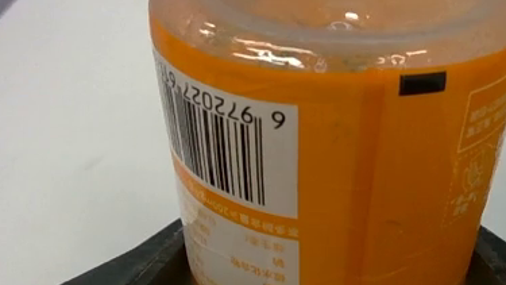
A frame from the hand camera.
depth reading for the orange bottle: 7.1 centimeters.
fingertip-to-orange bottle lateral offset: 0.1 centimeters right.
